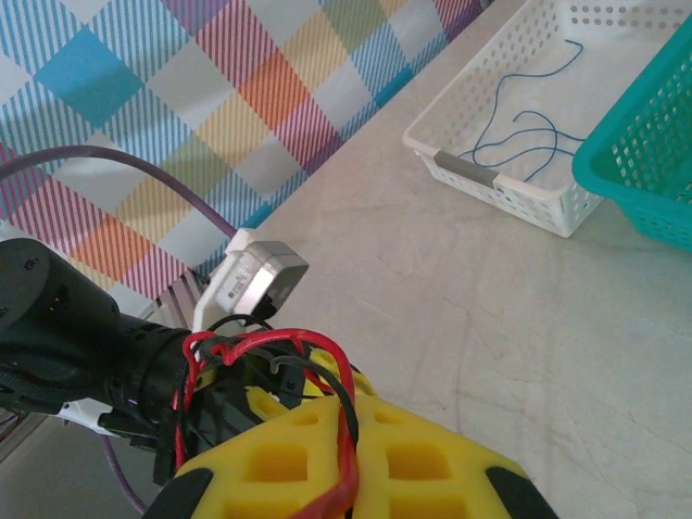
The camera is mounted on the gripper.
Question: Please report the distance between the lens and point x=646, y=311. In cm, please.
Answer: 35.6 cm

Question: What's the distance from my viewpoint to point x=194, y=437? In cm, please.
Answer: 19.7 cm

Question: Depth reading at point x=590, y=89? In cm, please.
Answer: 50.0 cm

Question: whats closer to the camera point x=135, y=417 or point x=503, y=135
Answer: point x=135, y=417

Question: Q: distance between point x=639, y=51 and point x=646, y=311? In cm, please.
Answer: 32.5 cm

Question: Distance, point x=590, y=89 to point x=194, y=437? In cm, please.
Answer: 54.6 cm

